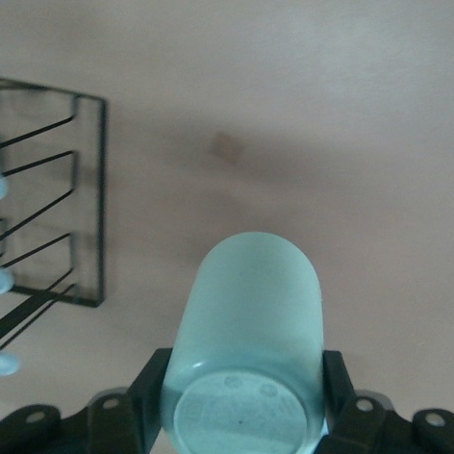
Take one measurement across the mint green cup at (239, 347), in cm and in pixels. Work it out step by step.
Actual size ≈ 5.7 cm
Opposite edges: (174, 347), (323, 347)
Apparent size = 323 - 174 = 149 px
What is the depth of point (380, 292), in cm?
40.1
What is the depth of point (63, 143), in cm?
36.3
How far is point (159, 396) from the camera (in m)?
0.131
